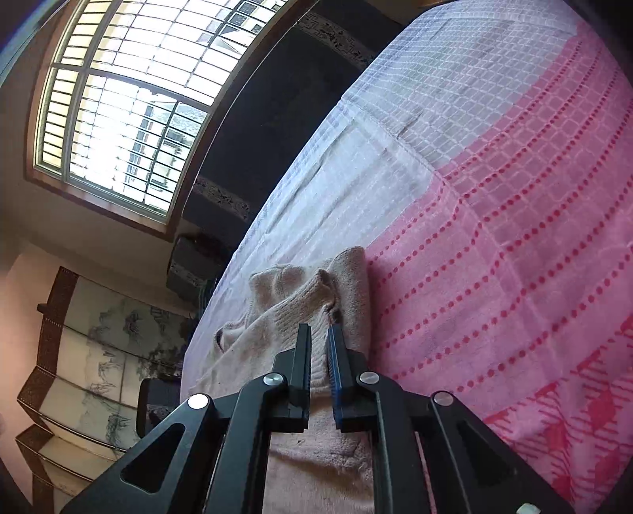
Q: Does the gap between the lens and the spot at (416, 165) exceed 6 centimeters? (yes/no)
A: yes
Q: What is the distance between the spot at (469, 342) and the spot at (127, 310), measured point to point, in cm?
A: Looks like 231.2 centimeters.
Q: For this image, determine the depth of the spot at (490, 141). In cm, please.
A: 9.8 centimeters, roughly.
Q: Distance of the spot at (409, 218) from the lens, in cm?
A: 13.7 centimeters, roughly.
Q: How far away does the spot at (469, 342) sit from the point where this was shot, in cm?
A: I'd estimate 8.3 centimeters.
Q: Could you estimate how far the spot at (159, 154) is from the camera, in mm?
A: Depth: 1301 millimeters.
